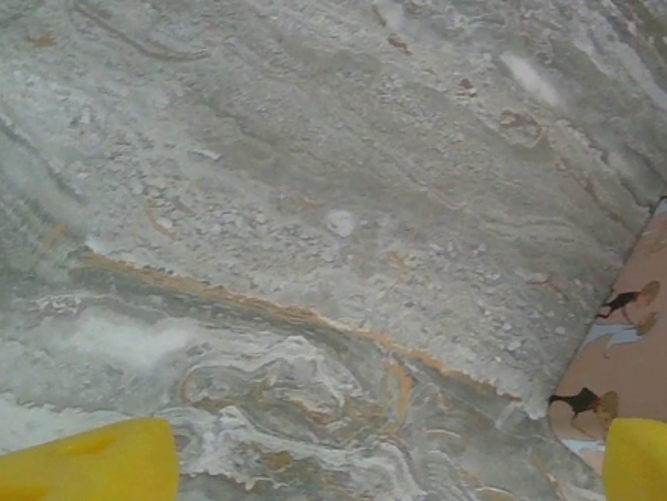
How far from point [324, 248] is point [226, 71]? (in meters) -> About 0.075 m
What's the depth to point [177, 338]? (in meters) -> About 0.198 m
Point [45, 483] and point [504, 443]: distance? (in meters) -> About 0.184 m
